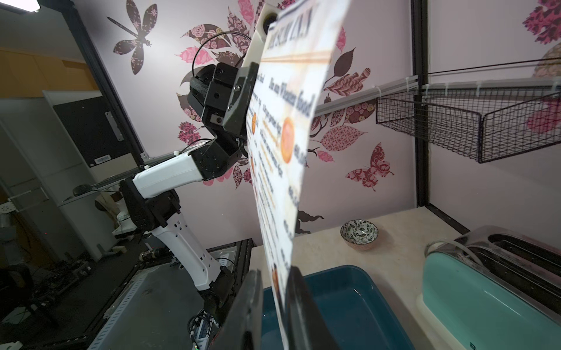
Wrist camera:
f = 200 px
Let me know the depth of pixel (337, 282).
I'd say 55.0 centimeters.
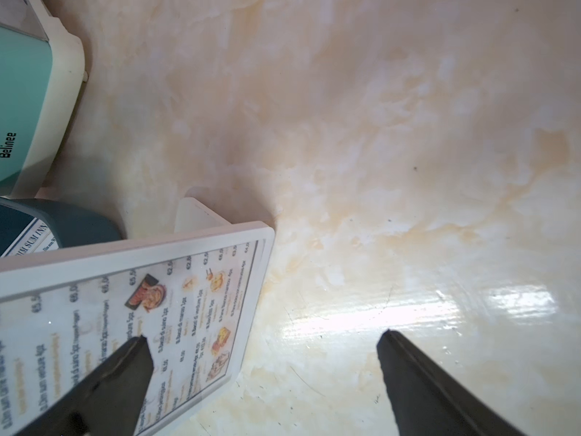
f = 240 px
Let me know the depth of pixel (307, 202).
I'd say 19.3 centimeters.
